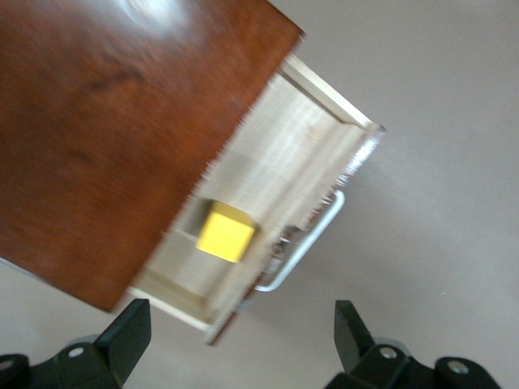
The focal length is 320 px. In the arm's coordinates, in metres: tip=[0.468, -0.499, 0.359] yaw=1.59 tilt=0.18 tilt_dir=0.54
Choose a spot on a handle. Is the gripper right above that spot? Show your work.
Handle: pixel (303, 243)
Where the gripper would land: (236, 199)
Error right in the picture ≈ 0.076 m
Error up in the picture ≈ -0.040 m
Picture right, in the arm's axes = (cos(yaw), sin(yaw)) = (cos(1.59), sin(1.59)) = (-0.019, 1.000)
Picture up, in the arm's axes = (-sin(yaw), cos(yaw)) = (-1.000, -0.019)
Move = error right × picture right + error up × picture up = 0.076 × (-0.019, 1.000) + (-0.040) × (-1.000, -0.019) = (0.039, 0.077) m
New position = tip + move = (0.468, -0.499) + (0.039, 0.077) = (0.507, -0.422) m
Distance to move = √(0.039² + 0.077²) = 0.086 m
Lined up (within 0.02 m)? 0.086 ≥ 0.02, so no
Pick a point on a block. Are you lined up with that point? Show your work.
Block: pixel (226, 232)
Where the gripper would land: (236, 199)
Error right in the picture ≈ -0.012 m
Error up in the picture ≈ -0.026 m
Picture right, in the arm's axes = (cos(yaw), sin(yaw)) = (cos(1.59), sin(1.59)) = (-0.019, 1.000)
Picture up, in the arm's axes = (-sin(yaw), cos(yaw)) = (-1.000, -0.019)
Move = error right × picture right + error up × picture up = -0.012 × (-0.019, 1.000) + (-0.026) × (-1.000, -0.019) = (0.026, -0.012) m
New position = tip + move = (0.468, -0.499) + (0.026, -0.012) = (0.494, -0.511) m
Distance to move = √(0.026² + (-0.012)²) = 0.029 m
Lined up (within 0.02 m)? 0.029 ≥ 0.02, so no
